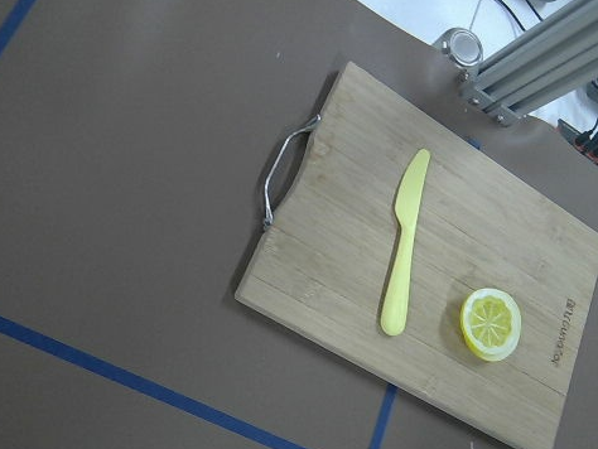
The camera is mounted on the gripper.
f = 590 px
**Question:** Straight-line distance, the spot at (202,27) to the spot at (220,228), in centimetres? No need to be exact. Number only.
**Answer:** 17

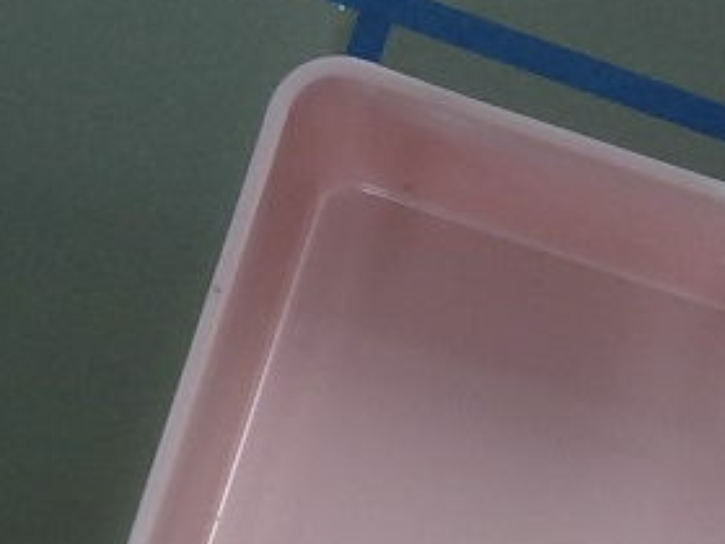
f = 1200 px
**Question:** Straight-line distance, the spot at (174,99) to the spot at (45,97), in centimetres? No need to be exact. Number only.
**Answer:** 4

